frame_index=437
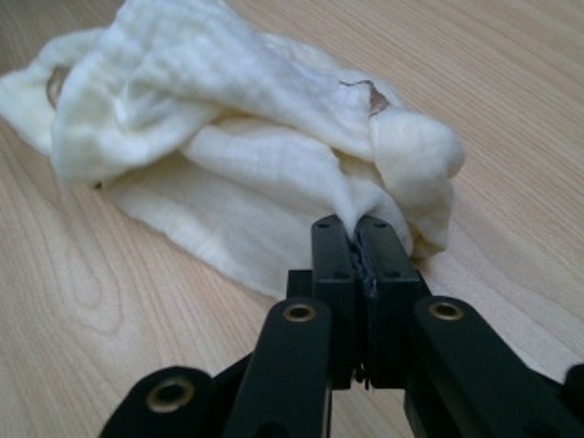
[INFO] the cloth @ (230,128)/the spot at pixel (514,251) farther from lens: The spot at pixel (514,251)
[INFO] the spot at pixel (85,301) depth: 6 inches
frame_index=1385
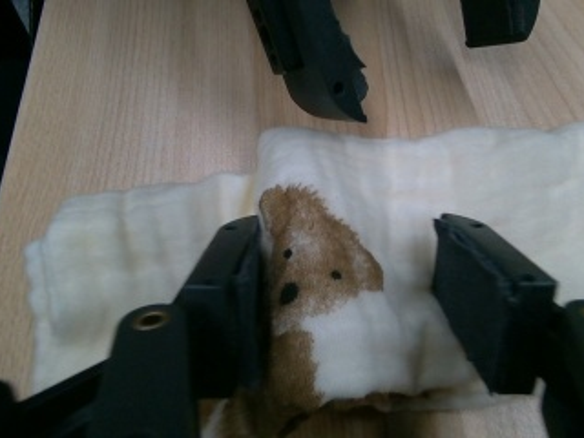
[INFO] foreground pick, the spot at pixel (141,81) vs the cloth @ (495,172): The cloth @ (495,172)
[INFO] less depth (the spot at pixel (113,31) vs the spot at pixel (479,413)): The spot at pixel (479,413)
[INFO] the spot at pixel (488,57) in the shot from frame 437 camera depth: 8 inches
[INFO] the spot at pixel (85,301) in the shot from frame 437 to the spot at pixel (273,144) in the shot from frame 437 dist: 4 inches
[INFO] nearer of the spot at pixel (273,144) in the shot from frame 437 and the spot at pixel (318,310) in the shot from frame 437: The spot at pixel (318,310) in the shot from frame 437
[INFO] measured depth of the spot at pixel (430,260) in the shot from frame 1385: 4 inches
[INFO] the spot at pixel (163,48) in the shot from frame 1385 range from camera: 6 inches
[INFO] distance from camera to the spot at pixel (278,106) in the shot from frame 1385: 5 inches
